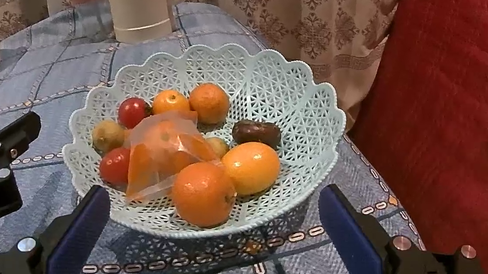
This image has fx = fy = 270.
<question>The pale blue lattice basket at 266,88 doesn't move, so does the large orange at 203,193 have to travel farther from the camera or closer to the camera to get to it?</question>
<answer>farther</answer>
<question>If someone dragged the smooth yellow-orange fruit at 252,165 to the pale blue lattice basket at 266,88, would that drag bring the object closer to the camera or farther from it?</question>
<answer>farther</answer>
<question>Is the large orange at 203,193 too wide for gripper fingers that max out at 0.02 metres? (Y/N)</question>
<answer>Y</answer>
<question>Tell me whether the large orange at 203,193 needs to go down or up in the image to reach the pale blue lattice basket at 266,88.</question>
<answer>up</answer>
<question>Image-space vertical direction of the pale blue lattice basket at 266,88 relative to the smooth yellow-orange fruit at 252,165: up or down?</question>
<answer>up</answer>
